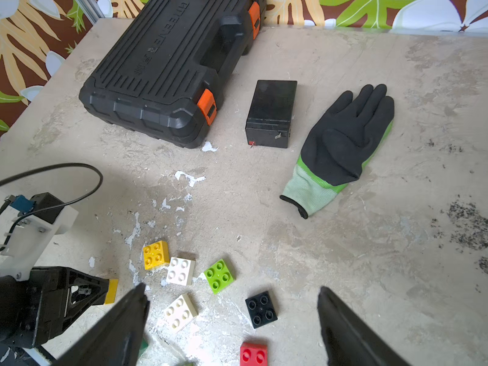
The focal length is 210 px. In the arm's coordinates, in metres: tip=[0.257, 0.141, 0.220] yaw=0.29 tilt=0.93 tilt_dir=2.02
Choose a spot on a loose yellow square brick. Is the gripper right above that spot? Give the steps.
Loose yellow square brick: pixel (156, 253)
Where the gripper would land: (259, 293)
Gap right in the image ≈ -0.155 m
Gap up in the image ≈ 0.048 m
Image right, in the arm's axes = (cos(yaw), sin(yaw)) = (cos(0.29), sin(0.29)) = (0.958, 0.286)
Image up, in the arm's axes = (-sin(yaw), cos(yaw)) = (-0.286, 0.958)
Move = gap right × image right + gap up × image up = -0.155 × (0.958, 0.286) + 0.048 × (-0.286, 0.958) = (-0.162, 0.002) m
New position = tip + move = (0.257, 0.141) + (-0.162, 0.002) = (0.095, 0.143) m
Distance to move = √((-0.162)² + 0.002²) = 0.162 m
Lined up (within 0.02 m)? 0.162 ≥ 0.02, so no
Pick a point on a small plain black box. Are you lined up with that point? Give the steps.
Small plain black box: pixel (271, 114)
Where the gripper would land: (259, 293)
Gap right in the image ≈ 0.037 m
Gap up in the image ≈ 0.238 m
Image right, in the arm's axes = (cos(yaw), sin(yaw)) = (cos(0.29), sin(0.29)) = (0.958, 0.286)
Image up, in the arm's axes = (-sin(yaw), cos(yaw)) = (-0.286, 0.958)
Move = gap right × image right + gap up × image up = 0.037 × (0.958, 0.286) + 0.238 × (-0.286, 0.958) = (-0.033, 0.239) m
New position = tip + move = (0.257, 0.141) + (-0.033, 0.239) = (0.224, 0.380) m
Distance to move = √((-0.033)² + 0.239²) = 0.241 m
Lined up (within 0.02 m)? 0.241 ≥ 0.02, so no
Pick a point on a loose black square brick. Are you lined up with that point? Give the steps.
Loose black square brick: pixel (261, 309)
Where the gripper would land: (259, 293)
Gap right in the image ≈ 0.001 m
Gap up in the image ≈ -0.017 m
Image right, in the arm's axes = (cos(yaw), sin(yaw)) = (cos(0.29), sin(0.29)) = (0.958, 0.286)
Image up, in the arm's axes = (-sin(yaw), cos(yaw)) = (-0.286, 0.958)
Move = gap right × image right + gap up × image up = 0.001 × (0.958, 0.286) + (-0.017) × (-0.286, 0.958) = (0.006, -0.016) m
New position = tip + move = (0.257, 0.141) + (0.006, -0.016) = (0.263, 0.125) m
Distance to move = √(0.006² + (-0.016)²) = 0.017 m
Lined up (within 0.02 m)? 0.017 < 0.02, so yes
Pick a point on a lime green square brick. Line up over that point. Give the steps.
Lime green square brick: pixel (220, 276)
Where the gripper would land: (259, 293)
Gap right in the image ≈ -0.054 m
Gap up in the image ≈ 0.019 m
Image right, in the arm's axes = (cos(yaw), sin(yaw)) = (cos(0.29), sin(0.29)) = (0.958, 0.286)
Image up, in the arm's axes = (-sin(yaw), cos(yaw)) = (-0.286, 0.958)
Move = gap right × image right + gap up × image up = -0.054 × (0.958, 0.286) + 0.019 × (-0.286, 0.958) = (-0.057, 0.003) m
New position = tip + move = (0.257, 0.141) + (-0.057, 0.003) = (0.200, 0.144) m
Distance to move = √((-0.057)² + 0.003²) = 0.057 m
Lined up before moving (within 0.02 m)? 0.057 ≥ 0.02, so no
